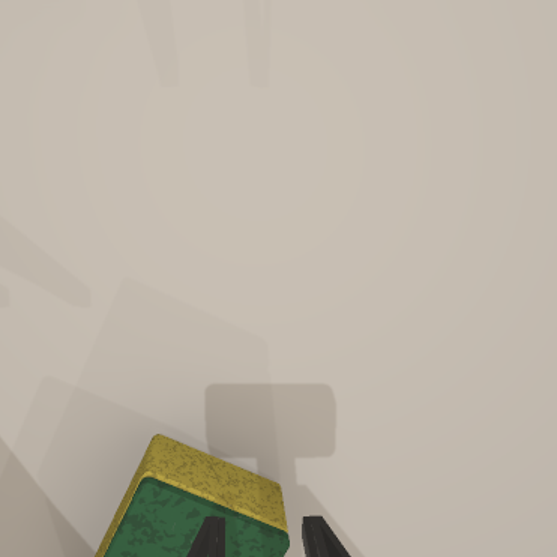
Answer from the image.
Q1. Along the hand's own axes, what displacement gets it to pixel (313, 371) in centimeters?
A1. 2.4 centimeters to the right; 2.0 centimeters up; 6.8 centimeters forward

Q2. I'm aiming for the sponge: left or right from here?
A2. left

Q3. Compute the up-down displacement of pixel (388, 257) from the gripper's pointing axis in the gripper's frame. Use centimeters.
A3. 6.8 centimeters up

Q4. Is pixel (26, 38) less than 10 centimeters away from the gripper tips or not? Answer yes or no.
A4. no

